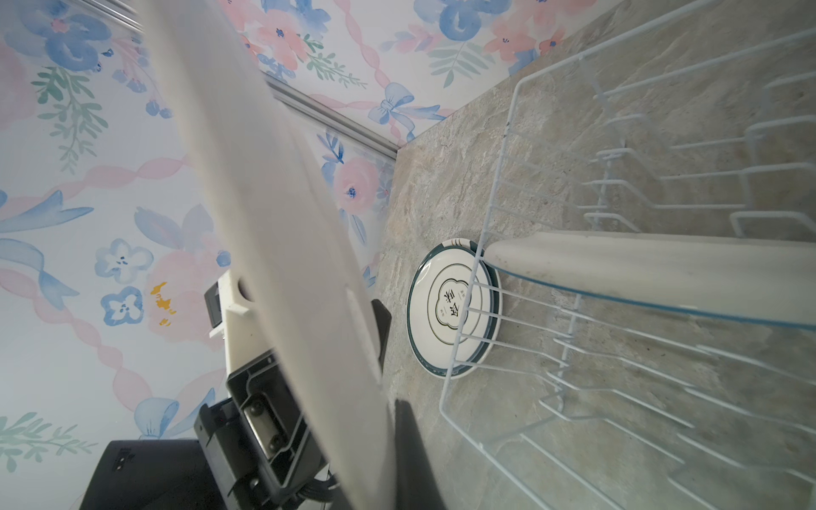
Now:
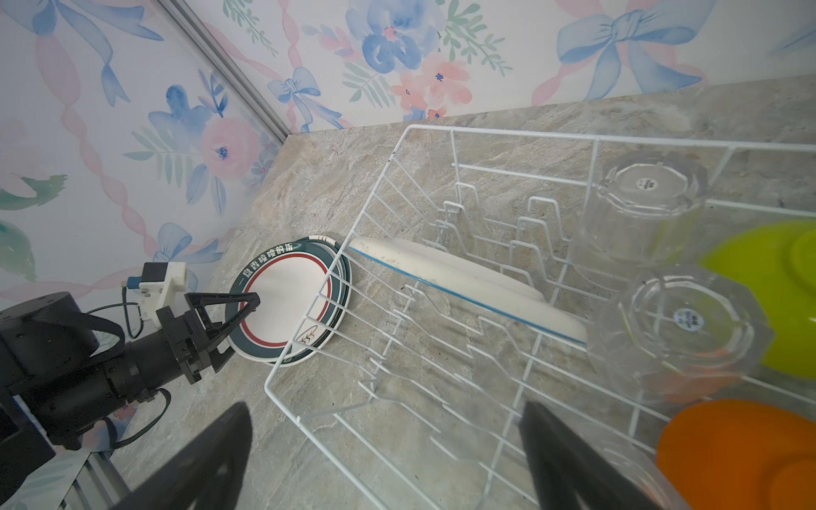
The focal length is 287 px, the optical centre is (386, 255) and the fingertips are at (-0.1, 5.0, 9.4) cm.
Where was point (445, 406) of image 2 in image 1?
[678, 424]
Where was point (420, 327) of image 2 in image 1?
[606, 322]
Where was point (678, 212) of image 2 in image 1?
out of view
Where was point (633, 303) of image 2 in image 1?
out of view
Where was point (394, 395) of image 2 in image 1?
[591, 407]
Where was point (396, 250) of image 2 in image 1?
[545, 252]
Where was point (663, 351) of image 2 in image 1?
out of view
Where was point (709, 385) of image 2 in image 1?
out of view
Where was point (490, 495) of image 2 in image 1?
out of view
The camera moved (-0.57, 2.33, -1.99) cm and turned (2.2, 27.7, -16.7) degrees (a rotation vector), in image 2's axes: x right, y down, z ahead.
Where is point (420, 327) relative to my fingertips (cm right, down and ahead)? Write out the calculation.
Same point in image 1: (606, 322)
Lens distortion: small, but non-square pixels can throw off triangulation
Depth ~ 35.5 cm
Right of the camera ~ 4.3 cm
Down from the camera ~ 8.4 cm
Offset = (right, down, depth) - fingertips = (4.3, 8.4, 35.5) - (-0.1, 5.0, 9.4) = (4.4, 3.4, 26.1) cm
If I closed now, would that point be between the fingertips? no
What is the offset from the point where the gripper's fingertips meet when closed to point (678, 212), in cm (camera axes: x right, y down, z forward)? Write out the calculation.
Same point in image 1: out of view, so can't triangulate
Depth ~ 20.3 cm
Right of the camera ~ 20.8 cm
Down from the camera ~ -2.9 cm
Offset = (right, down, depth) - fingertips = (20.8, -2.9, 20.3) - (-0.1, 5.0, 9.4) = (20.9, -7.9, 10.9) cm
If I closed now, would that point be between the fingertips? no
